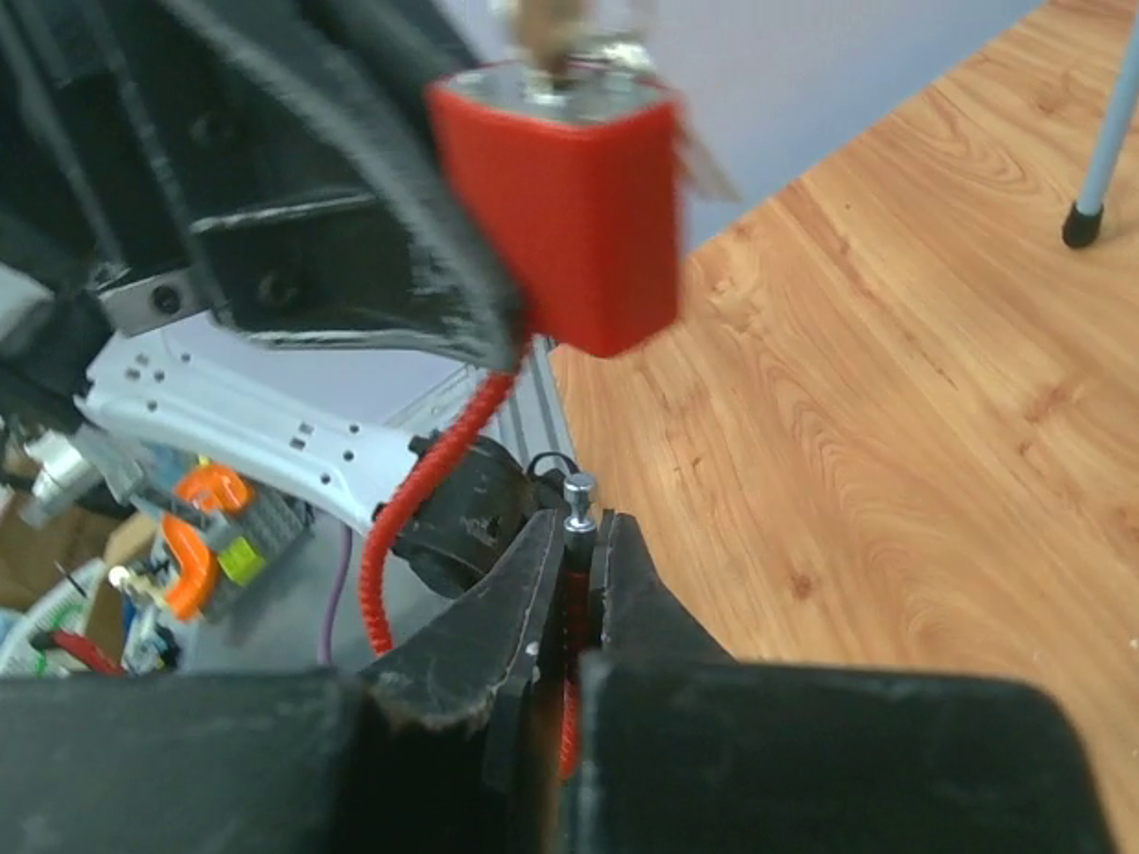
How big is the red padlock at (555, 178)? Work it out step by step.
True size ≈ 3.1 cm
Opposite edges: (554, 86), (559, 341)
Size in pixels = √((559 - 554)² + (341 - 86)²) = 255 px
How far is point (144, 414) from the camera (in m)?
0.438
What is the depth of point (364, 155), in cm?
11.1
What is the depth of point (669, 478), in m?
0.560
